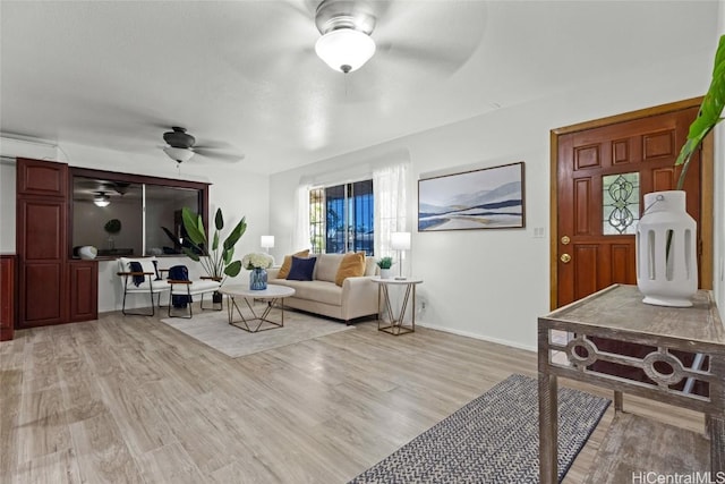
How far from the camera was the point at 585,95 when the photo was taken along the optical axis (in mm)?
3133

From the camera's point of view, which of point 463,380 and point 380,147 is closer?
point 463,380

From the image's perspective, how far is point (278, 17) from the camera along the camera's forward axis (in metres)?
2.14

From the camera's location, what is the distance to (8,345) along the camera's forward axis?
359 centimetres

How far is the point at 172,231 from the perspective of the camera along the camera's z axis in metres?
6.01

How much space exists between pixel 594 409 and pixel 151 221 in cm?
628

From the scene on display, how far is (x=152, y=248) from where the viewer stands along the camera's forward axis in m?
5.80

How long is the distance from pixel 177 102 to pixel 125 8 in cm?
146

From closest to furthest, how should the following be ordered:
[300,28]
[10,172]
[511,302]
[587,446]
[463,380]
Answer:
1. [587,446]
2. [300,28]
3. [463,380]
4. [511,302]
5. [10,172]

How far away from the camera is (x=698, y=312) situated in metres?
1.09

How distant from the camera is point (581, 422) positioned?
205 centimetres

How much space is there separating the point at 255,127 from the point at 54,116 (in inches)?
82.3

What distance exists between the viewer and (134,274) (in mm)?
4906

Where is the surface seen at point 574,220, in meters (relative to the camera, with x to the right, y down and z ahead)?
(1.93, -0.20, 3.17)

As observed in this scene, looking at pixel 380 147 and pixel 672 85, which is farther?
pixel 380 147

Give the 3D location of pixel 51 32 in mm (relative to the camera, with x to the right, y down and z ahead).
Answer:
(-2045, -1378, 2299)

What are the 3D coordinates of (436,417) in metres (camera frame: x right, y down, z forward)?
(0.45, 1.07, 2.13)

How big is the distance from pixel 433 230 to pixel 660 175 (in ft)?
7.17

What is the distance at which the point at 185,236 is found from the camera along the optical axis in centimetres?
610

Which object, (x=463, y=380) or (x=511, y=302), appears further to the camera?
(x=511, y=302)

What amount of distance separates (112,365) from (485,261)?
3.68 meters

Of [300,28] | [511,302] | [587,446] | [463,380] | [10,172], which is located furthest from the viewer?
[10,172]

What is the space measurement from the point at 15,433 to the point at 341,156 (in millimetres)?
4725
